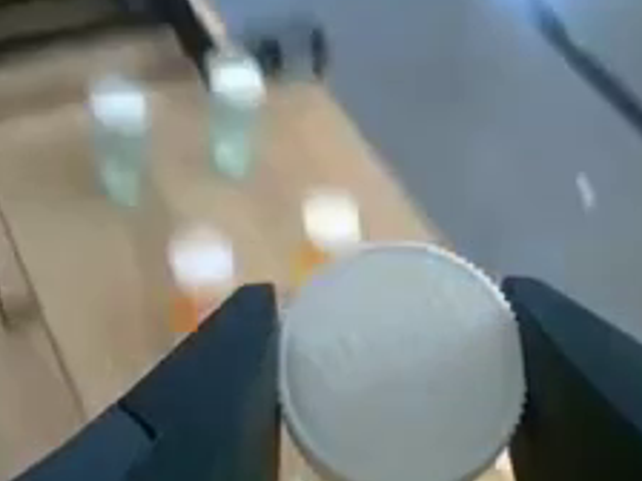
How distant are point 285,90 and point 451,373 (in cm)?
45.9

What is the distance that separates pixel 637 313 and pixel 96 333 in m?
1.530

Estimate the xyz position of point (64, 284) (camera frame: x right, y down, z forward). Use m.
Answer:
(-0.119, 0.020, 0.433)

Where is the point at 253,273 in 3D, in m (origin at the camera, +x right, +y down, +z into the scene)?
(-0.033, 0.015, 0.455)

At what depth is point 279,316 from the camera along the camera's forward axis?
0.100 m

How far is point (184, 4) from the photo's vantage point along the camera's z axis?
0.781 meters

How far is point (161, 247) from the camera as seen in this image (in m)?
0.455

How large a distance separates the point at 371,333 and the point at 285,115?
17.29 inches

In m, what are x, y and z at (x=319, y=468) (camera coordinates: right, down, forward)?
(0.000, 0.022, 0.093)

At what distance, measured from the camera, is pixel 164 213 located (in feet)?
1.538

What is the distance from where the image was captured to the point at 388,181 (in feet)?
1.665

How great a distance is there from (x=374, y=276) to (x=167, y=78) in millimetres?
675

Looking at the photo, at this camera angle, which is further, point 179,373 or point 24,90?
point 24,90

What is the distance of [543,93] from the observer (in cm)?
215.5

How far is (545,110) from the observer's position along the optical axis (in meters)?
2.119

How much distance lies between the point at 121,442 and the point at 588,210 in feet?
6.416

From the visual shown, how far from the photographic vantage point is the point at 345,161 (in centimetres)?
51.2

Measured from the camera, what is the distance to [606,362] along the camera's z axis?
0.084 metres

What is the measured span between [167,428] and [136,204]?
40.7cm
